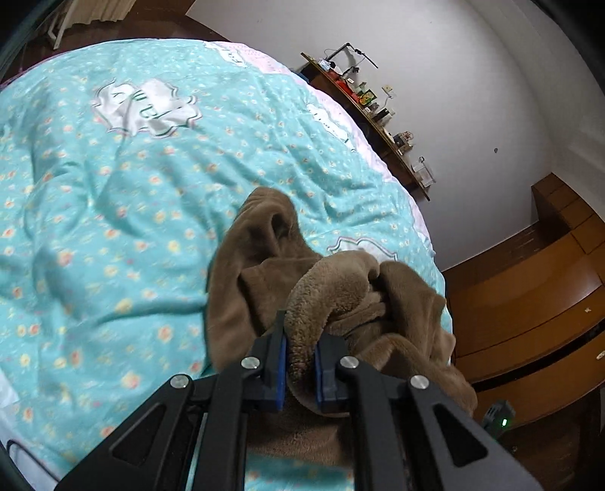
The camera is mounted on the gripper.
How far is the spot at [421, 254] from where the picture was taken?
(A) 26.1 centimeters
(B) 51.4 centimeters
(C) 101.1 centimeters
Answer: B
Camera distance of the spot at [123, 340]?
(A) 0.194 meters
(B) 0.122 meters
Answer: B
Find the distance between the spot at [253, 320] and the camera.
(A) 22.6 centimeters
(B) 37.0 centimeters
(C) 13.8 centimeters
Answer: A
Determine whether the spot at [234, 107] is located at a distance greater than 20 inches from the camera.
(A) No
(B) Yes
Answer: A
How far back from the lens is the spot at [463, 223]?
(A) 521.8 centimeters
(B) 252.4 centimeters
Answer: B
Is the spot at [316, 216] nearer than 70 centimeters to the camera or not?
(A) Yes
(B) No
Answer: A
